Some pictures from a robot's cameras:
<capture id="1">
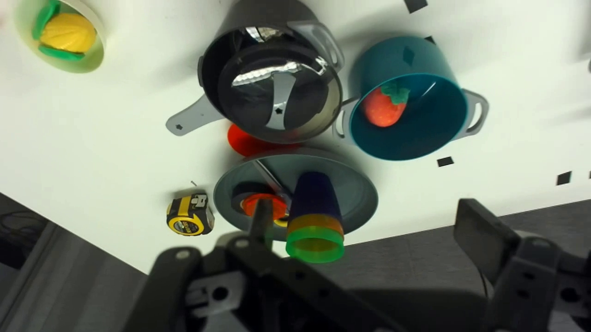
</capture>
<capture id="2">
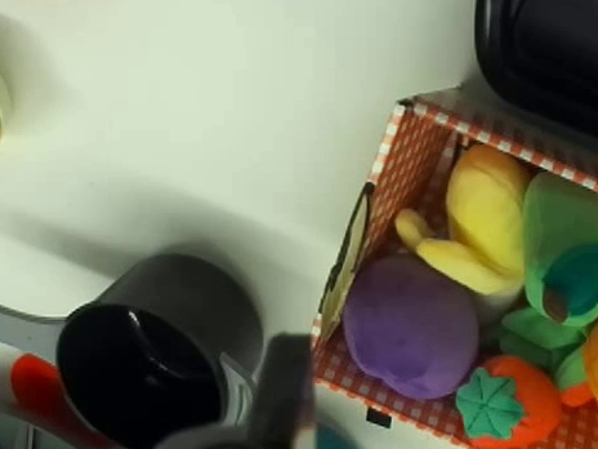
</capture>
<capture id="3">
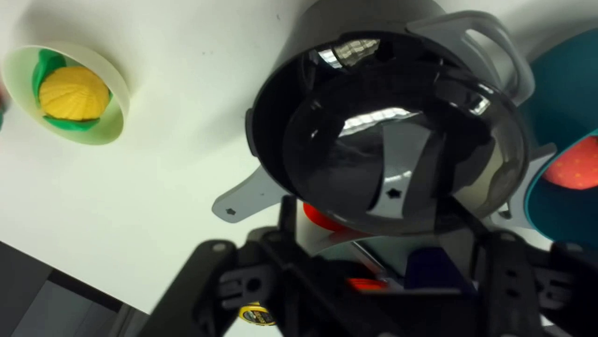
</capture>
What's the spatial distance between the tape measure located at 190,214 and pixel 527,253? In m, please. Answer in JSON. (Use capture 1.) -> {"value_m": 0.503}
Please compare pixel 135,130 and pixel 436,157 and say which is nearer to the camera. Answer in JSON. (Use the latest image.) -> {"value": "pixel 436,157"}
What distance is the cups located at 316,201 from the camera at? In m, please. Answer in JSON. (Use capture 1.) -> {"value_m": 0.458}
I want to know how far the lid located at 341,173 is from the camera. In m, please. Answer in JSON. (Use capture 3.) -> {"value_m": 0.170}
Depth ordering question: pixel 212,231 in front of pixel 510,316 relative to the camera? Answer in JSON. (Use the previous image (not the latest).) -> {"value": false}
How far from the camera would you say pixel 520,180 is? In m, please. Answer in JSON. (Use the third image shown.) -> {"value_m": 0.157}
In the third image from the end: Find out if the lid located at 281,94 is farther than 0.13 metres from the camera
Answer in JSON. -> {"value": true}
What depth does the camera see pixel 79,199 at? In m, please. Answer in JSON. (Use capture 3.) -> {"value_m": 0.392}
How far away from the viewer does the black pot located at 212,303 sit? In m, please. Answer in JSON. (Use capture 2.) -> {"value_m": 0.596}
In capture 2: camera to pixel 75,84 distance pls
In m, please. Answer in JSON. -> {"value_m": 0.609}
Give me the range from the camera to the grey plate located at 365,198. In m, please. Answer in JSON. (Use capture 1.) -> {"value_m": 0.521}
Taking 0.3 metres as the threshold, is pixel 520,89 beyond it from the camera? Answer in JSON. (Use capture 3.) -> {"value": false}
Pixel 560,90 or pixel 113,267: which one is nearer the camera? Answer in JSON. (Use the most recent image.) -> {"value": "pixel 560,90"}
